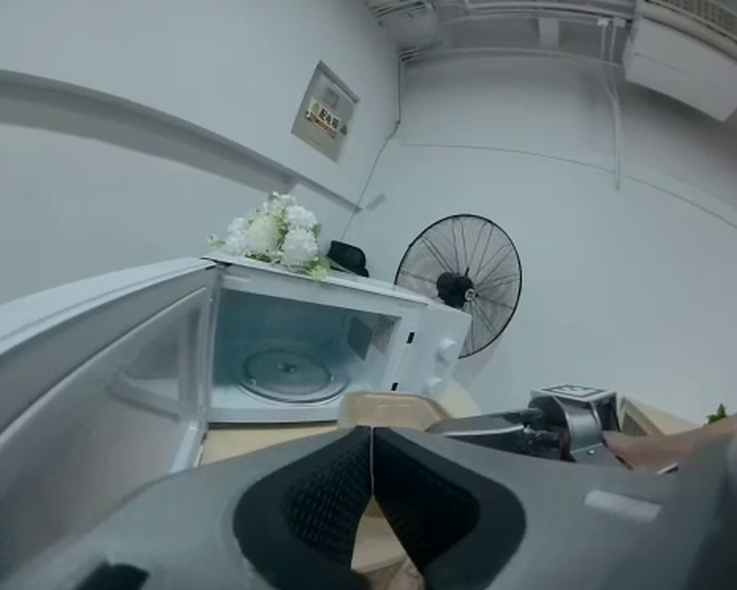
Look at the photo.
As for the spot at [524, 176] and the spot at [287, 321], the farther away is the spot at [524, 176].
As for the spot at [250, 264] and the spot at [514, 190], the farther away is the spot at [514, 190].
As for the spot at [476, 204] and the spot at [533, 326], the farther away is the spot at [476, 204].
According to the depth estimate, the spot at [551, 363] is 1.31 metres from the camera.
